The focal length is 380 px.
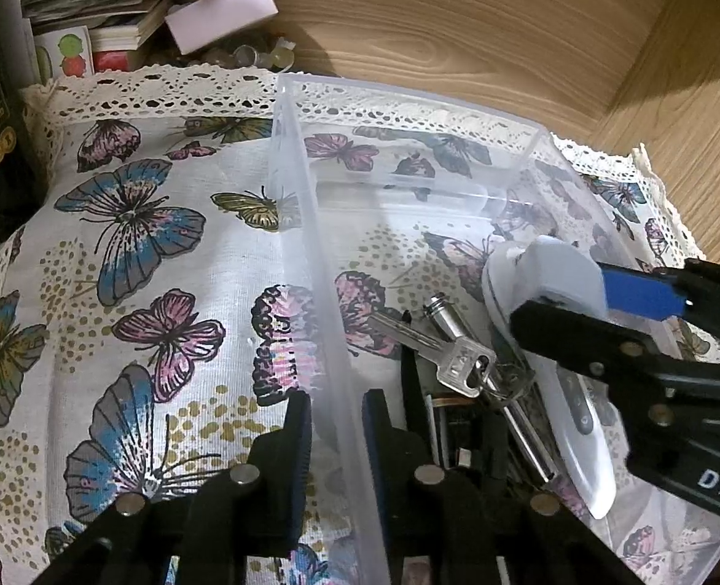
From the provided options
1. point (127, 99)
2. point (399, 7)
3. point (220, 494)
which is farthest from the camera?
point (399, 7)

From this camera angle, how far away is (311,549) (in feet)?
0.381

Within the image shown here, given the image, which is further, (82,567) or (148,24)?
(148,24)

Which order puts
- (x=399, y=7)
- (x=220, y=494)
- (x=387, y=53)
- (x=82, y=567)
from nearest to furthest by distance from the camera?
(x=82, y=567) < (x=220, y=494) < (x=399, y=7) < (x=387, y=53)

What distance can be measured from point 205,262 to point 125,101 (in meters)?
0.133

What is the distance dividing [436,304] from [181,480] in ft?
0.437

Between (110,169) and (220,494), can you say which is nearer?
(220,494)

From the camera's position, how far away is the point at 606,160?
0.360m

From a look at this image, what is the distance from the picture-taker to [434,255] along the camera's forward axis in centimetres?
21.3

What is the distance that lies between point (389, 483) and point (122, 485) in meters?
0.105

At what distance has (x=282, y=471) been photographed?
78 millimetres

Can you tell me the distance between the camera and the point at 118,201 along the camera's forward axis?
172 mm

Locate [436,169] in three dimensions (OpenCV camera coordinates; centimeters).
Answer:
(4.8, -7.7, 22.3)

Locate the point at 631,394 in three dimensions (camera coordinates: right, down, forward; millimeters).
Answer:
(78, 28, 85)

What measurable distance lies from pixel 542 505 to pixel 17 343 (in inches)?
8.25

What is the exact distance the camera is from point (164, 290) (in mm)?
157

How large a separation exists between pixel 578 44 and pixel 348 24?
0.267 metres

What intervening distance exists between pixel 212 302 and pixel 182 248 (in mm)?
37

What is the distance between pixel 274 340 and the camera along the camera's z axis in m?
0.159

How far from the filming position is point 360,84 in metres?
0.163

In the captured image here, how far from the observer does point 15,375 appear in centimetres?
11.3

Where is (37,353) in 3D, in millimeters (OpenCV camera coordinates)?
(-145, 26, 123)

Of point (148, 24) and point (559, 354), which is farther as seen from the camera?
point (148, 24)
